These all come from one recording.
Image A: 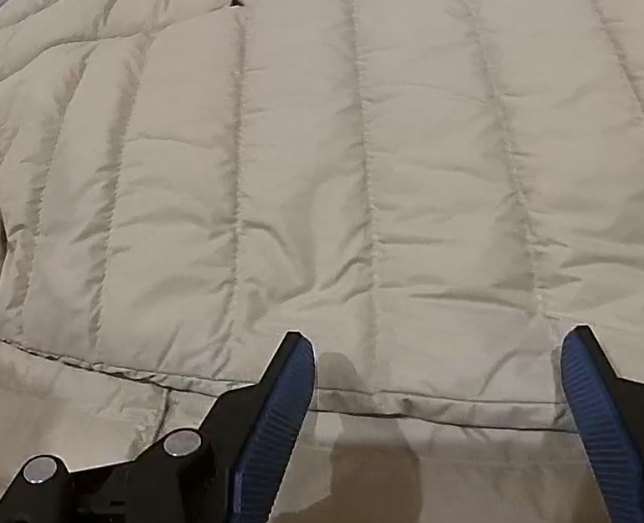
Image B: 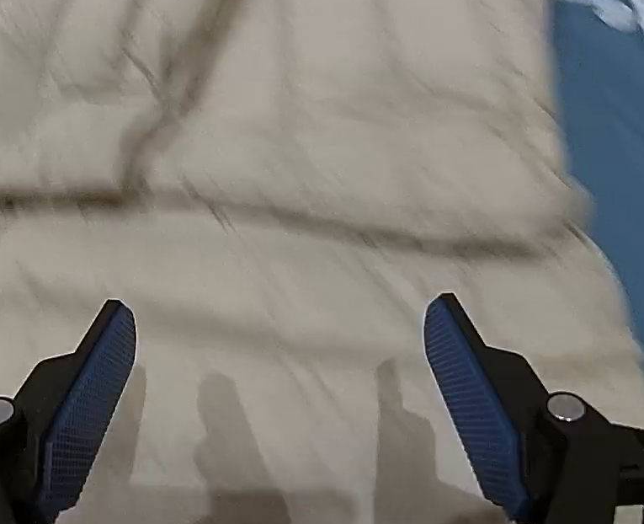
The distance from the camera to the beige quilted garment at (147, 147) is 197 mm.
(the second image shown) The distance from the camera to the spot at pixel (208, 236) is 178 mm.
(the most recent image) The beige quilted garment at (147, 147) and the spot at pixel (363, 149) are 87 mm apart.
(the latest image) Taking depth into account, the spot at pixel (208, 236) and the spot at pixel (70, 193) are 63 mm apart.
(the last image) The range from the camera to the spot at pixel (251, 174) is 193 mm.
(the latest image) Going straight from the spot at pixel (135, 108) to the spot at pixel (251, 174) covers 59 mm.
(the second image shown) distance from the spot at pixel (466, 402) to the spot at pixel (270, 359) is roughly 76 mm
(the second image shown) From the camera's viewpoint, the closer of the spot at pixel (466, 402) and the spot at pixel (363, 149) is the spot at pixel (466, 402).
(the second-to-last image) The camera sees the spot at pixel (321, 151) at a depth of 162 mm.
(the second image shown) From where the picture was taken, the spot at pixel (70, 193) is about 187 mm away.
